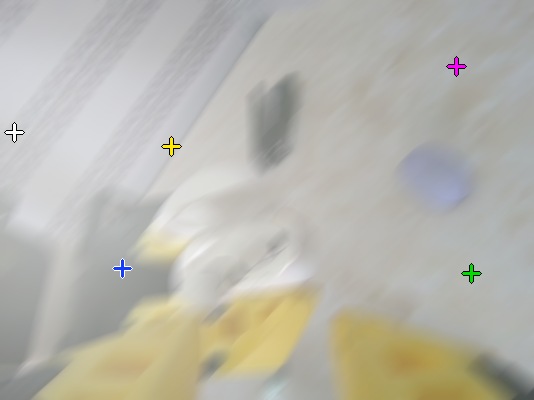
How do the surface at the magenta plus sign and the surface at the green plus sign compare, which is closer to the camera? the surface at the green plus sign
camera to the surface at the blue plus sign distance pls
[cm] roughly 13.8cm
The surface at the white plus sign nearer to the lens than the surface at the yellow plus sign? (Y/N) Y
